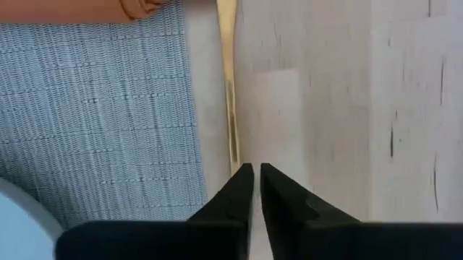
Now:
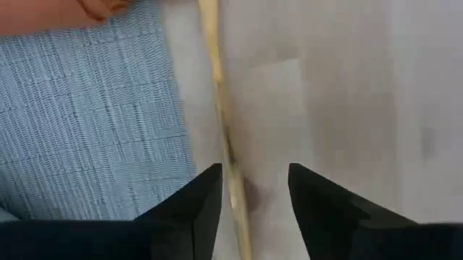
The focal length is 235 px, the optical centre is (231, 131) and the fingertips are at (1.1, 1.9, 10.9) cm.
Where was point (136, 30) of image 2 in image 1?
[161, 31]
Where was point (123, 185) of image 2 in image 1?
[132, 168]
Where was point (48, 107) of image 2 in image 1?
[69, 92]
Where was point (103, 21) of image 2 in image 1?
[134, 20]
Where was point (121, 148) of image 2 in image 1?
[134, 134]
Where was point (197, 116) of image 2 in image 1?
[207, 110]
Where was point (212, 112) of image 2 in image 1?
[220, 107]
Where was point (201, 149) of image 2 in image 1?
[208, 138]
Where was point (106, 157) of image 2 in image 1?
[119, 141]
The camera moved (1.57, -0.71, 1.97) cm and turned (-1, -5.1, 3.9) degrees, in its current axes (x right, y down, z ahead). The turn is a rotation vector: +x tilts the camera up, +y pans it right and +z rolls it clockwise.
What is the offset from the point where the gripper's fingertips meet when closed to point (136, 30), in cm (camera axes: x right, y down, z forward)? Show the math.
Match in image 1: (161, 31)
Lens distortion: small
Corrected for the turn = (161, 31) rotated by (1, 5.1, -3.9) degrees = (176, 33)
Parallax in x = 176 - 136 = 40 px
Pixels from centre = 176 - 231 = -55 px
Depth = (focal length · move right - pixels from centre · move ahead) / parallax = (235 · 1.57 - (-55) · 1.97) / 40 = (368.95 - (-108.35)) / 40 = 477.3 / 40 = 11.9 cm
Right of the camera = (x - centre x) · depth / focal length = (136 - 231) · 11.9 / 235 = -4.8 cm
Down from the camera = (y - centre y) · depth / focal length = (30 - 131) · 11.9 / 235 = -5.1 cm
Offset = (right, down, depth) - fingertips = (-4.8, -5.1, 11.9) - (1.1, 1.9, 10.9) = (-5.9, -7.0, 1.0) cm
If I closed now, would that point be between the fingertips? no
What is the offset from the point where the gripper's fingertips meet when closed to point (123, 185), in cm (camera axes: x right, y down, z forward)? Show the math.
Match in image 1: (132, 168)
Lens distortion: small
Corrected for the turn = (132, 168) rotated by (1, 5.1, -3.9) degrees = (158, 168)
Parallax in x = 158 - 123 = 35 px
Pixels from centre = 158 - 231 = -73 px
Depth = (focal length · move right - pixels from centre · move ahead) / parallax = (235 · 1.57 - (-73) · 1.97) / 35 = (368.95 - (-143.81)) / 35 = 512.76 / 35 = 14.7 cm
Right of the camera = (x - centre x) · depth / focal length = (123 - 231) · 14.7 / 235 = -6.8 cm
Down from the camera = (y - centre y) · depth / focal length = (185 - 131) · 14.7 / 235 = 3.4 cm
Offset = (right, down, depth) - fingertips = (-6.8, 3.4, 14.7) - (1.1, 1.9, 10.9) = (-7.9, 1.5, 3.8) cm
If I closed now, would that point be between the fingertips? no
